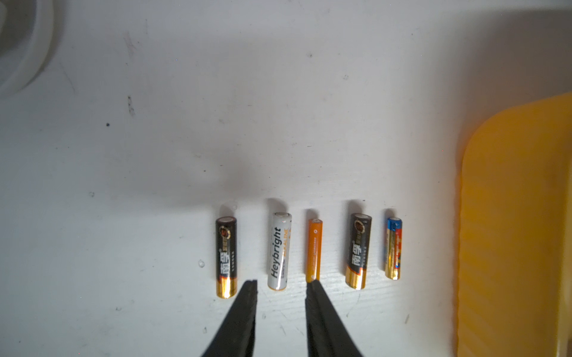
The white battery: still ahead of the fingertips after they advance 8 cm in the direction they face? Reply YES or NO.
NO
